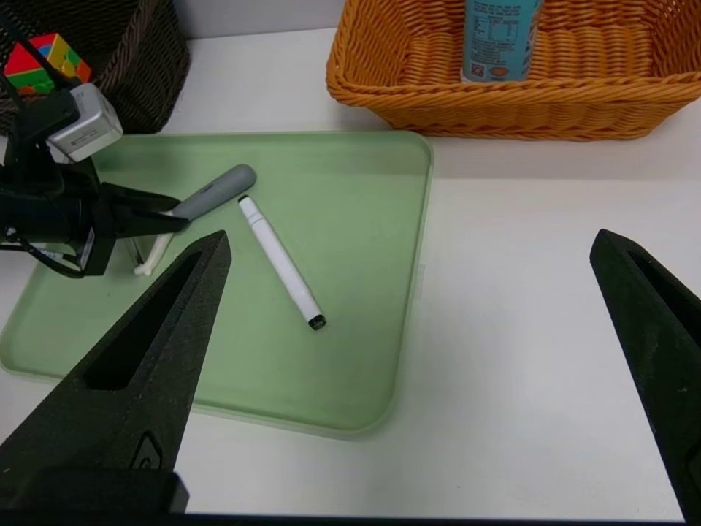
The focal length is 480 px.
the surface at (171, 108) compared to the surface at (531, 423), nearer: the surface at (531, 423)
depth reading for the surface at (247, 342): 15.4 inches
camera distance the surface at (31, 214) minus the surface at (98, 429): 11.4 inches
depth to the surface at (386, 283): 15.1 inches
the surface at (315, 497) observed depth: 12.8 inches
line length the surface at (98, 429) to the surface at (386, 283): 12.8 inches
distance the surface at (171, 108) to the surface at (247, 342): 12.6 inches
